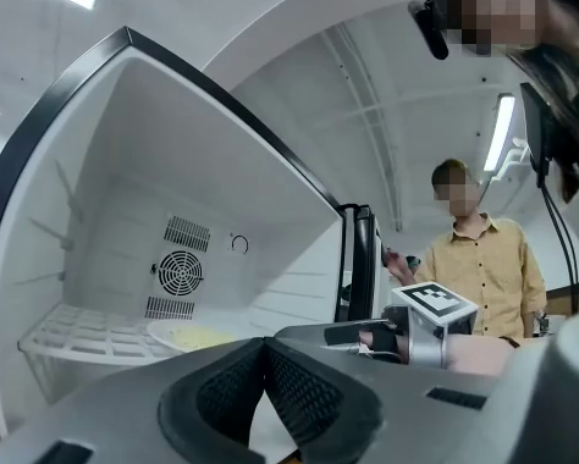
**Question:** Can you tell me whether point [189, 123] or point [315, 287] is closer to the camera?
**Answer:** point [189, 123]

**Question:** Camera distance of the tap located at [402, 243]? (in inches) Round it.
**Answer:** Not in frame

